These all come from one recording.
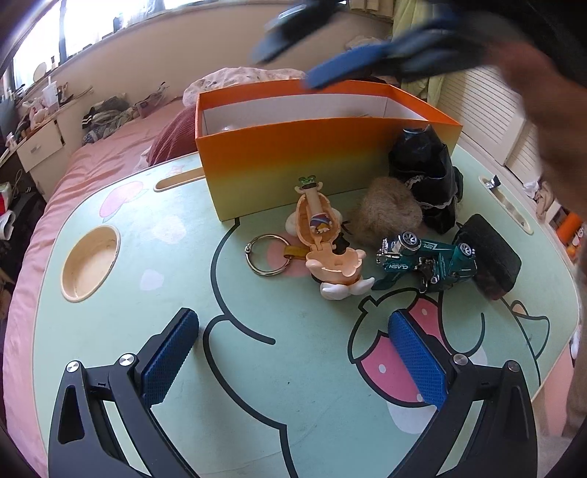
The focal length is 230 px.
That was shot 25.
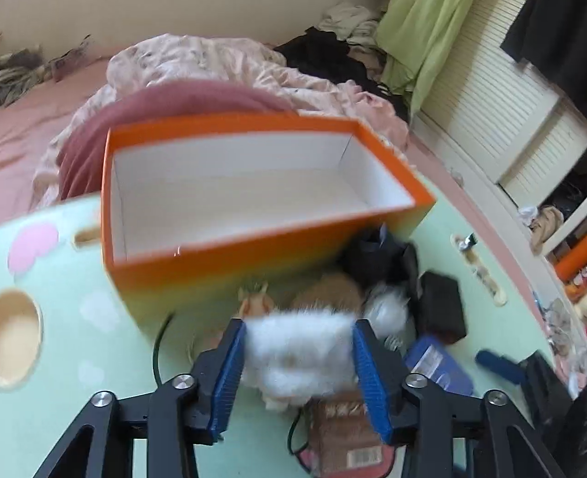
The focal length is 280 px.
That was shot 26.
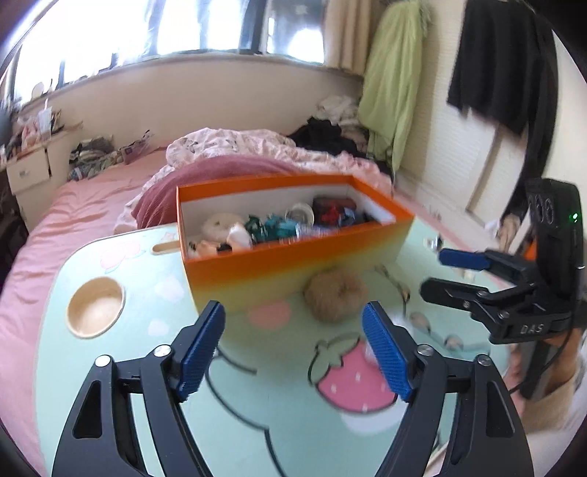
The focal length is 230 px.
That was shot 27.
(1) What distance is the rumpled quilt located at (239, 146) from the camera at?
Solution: 65.7 centimeters
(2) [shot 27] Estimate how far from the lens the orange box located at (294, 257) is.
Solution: 17.0 centimeters
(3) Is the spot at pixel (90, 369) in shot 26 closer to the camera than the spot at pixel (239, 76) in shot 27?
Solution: Yes
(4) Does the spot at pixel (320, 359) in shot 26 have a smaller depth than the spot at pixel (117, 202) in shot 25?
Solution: Yes
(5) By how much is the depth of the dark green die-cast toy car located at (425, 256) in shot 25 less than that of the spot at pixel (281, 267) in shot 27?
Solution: 6.1 centimeters
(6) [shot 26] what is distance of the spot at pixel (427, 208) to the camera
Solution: 21.5 centimeters
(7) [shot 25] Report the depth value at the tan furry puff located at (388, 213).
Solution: 12.5 centimeters
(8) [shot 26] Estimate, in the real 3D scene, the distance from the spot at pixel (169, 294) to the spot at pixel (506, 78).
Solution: 116.2 centimeters
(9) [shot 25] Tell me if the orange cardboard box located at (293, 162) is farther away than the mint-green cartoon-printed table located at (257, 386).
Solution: Yes
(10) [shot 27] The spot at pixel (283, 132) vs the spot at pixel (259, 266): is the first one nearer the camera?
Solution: No
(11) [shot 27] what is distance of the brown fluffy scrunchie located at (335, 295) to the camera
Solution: 17.8 centimeters
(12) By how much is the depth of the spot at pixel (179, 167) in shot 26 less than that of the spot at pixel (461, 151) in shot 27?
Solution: 52.9 centimeters
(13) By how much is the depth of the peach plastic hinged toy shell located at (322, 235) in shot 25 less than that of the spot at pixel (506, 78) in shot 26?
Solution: 54.3 centimeters
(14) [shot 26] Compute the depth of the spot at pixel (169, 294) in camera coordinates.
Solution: 14.7 centimeters
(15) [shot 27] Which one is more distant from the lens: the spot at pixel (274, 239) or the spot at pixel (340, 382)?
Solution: The spot at pixel (274, 239)
